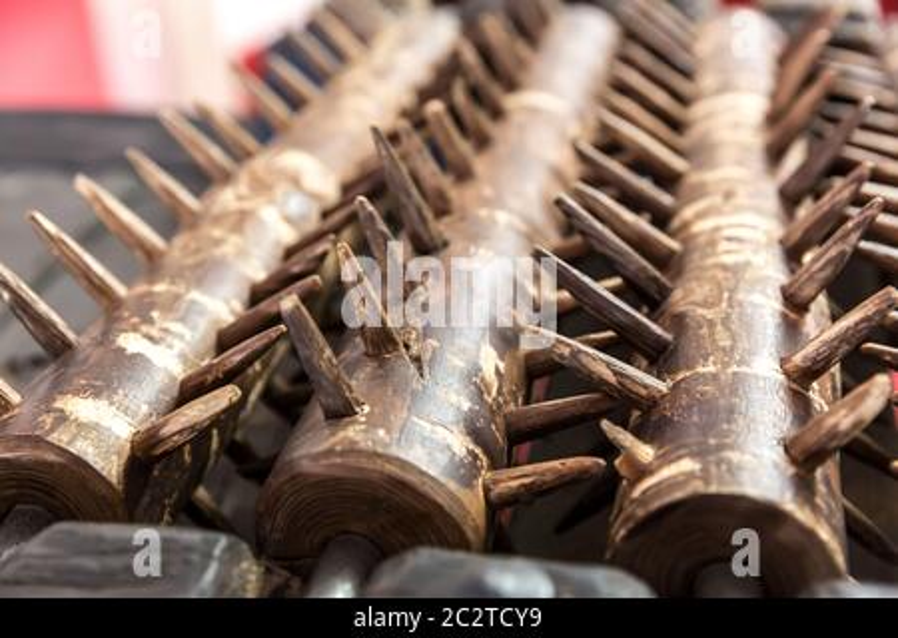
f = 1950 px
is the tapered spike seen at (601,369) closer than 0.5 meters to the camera no
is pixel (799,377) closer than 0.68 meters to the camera no
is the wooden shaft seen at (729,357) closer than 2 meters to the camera yes
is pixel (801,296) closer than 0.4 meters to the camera no
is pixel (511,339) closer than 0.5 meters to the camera no
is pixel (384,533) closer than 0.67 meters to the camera no
